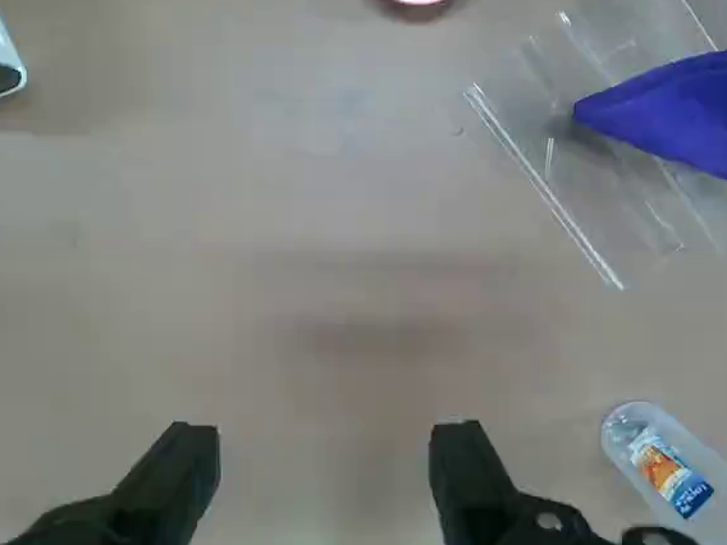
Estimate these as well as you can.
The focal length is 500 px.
Checking: how far is the point at <431, 238> from my camera right now (cm)?
Answer: 57.3 centimetres.
What's the camera depth reading for the point at <722, 255> (cm)?
Answer: 57.3 centimetres.
What is the depth value of the point at <18, 361> (cm)?
Answer: 60.9 centimetres.
How far is the point at <325, 426> from me, looking through this camera (cm)?
Answer: 62.3 centimetres.
Now find how far the point at <467, 248> is from the point at <18, 361>. Give it in cm.
Answer: 57.0 centimetres.
So how far is the point at <211, 211> from the point at <47, 256> (cm)?
Answer: 20.7 centimetres.
From the point at <722, 255>, how far is the point at <325, 426> (cm)?
Answer: 51.5 centimetres.
